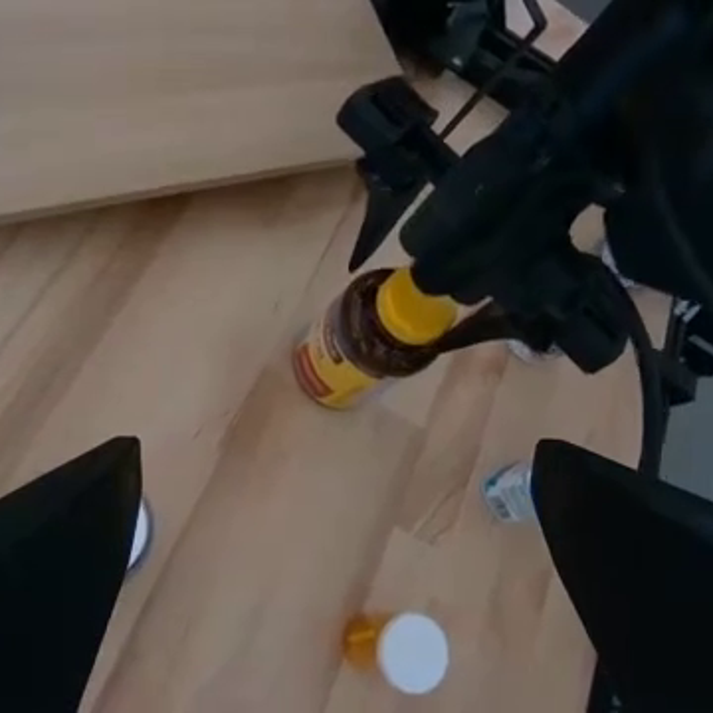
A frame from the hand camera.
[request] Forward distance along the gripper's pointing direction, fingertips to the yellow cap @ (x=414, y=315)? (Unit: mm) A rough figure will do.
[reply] 262 millimetres forward.
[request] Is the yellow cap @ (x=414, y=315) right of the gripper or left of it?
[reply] Should be right.
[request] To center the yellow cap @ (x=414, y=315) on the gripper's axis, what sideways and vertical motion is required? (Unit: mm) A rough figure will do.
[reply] Go 61 millimetres right and 46 millimetres down.
